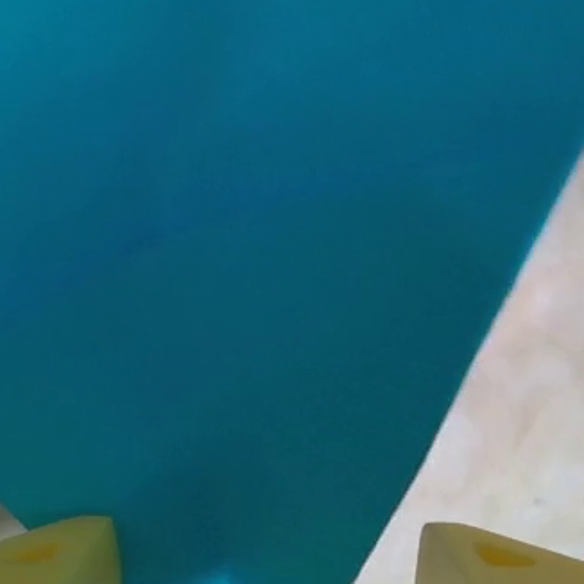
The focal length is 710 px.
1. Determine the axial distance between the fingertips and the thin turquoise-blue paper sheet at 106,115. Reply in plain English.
In the gripper's forward direction, the gap from the tips to the thin turquoise-blue paper sheet at 106,115 measures 3.1cm.
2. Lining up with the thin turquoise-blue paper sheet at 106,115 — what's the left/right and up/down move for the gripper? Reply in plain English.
Centering the claw on the thin turquoise-blue paper sheet at 106,115 means moving it 2.3cm left and 5.1cm up.
